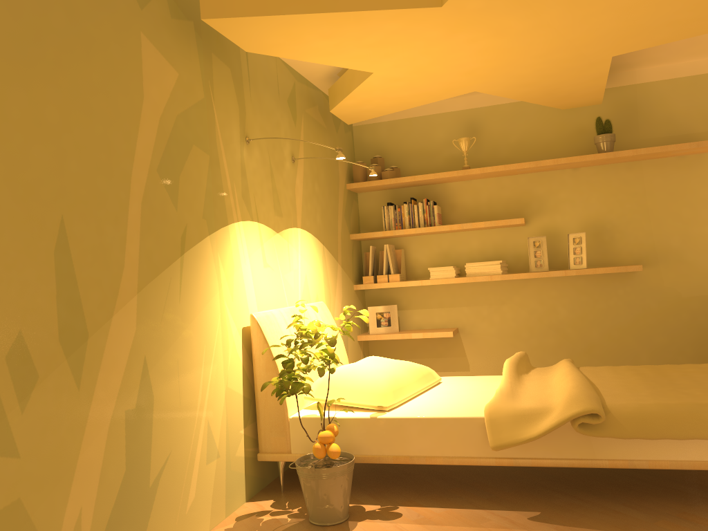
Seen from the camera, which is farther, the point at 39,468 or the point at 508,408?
the point at 508,408

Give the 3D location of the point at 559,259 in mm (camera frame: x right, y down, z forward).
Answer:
(1563, -45, 4659)

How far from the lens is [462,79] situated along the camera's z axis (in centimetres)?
362

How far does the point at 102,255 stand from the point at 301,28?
135 centimetres

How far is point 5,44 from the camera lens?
178 centimetres

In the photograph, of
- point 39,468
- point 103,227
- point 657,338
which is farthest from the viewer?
point 657,338

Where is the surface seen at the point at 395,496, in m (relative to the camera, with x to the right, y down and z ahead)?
(0.19, 1.08, 2.86)

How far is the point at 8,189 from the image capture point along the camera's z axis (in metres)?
1.75

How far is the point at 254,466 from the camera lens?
303 cm

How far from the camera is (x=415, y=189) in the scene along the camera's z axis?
196 inches

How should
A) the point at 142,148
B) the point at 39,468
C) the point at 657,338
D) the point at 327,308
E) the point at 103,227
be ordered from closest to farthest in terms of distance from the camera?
the point at 39,468, the point at 103,227, the point at 142,148, the point at 327,308, the point at 657,338

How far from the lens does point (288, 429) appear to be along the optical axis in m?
2.96

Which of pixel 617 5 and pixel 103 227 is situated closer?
pixel 103 227

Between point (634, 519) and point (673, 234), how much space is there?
8.69ft

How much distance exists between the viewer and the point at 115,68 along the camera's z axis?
7.36 feet

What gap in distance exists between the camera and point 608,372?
3.29m

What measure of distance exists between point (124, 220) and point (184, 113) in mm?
673

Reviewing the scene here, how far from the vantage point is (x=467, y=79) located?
363cm

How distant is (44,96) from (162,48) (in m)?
0.76

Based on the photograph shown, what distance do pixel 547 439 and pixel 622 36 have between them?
80.3 inches

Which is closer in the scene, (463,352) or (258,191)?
(258,191)

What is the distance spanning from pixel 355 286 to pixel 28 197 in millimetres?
3185

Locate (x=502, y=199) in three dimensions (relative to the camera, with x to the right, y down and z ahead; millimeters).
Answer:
(1162, -515, 4783)
